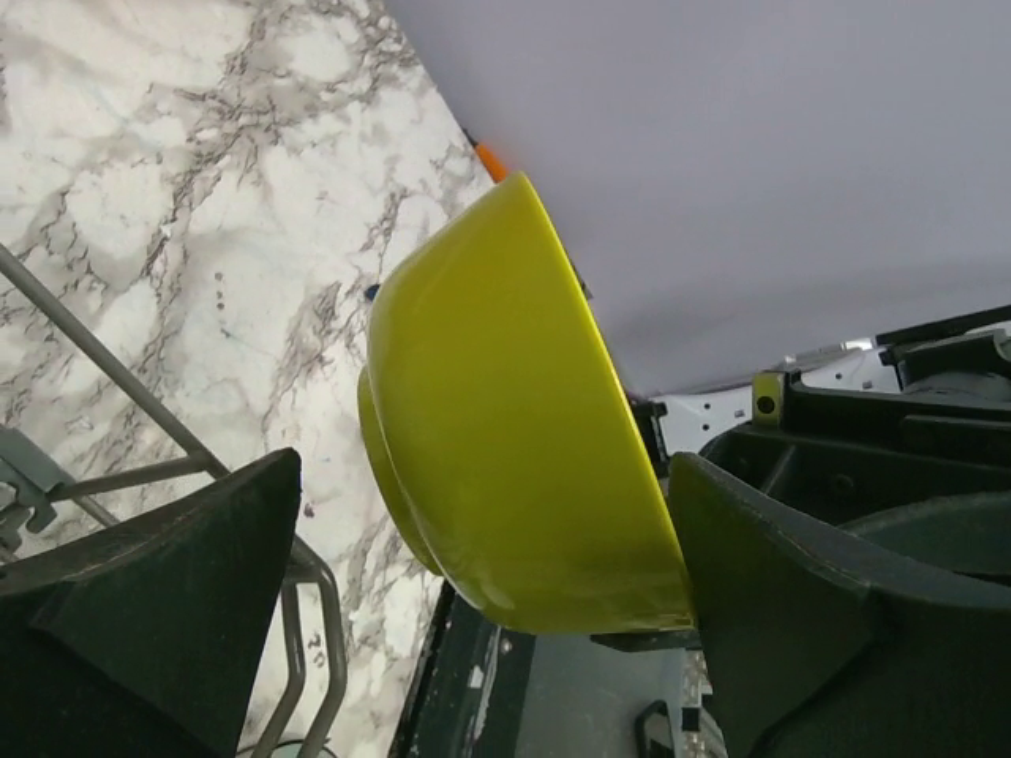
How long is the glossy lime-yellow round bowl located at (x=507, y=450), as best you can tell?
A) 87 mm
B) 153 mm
A
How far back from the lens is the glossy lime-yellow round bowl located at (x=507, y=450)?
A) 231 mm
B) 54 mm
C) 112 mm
C
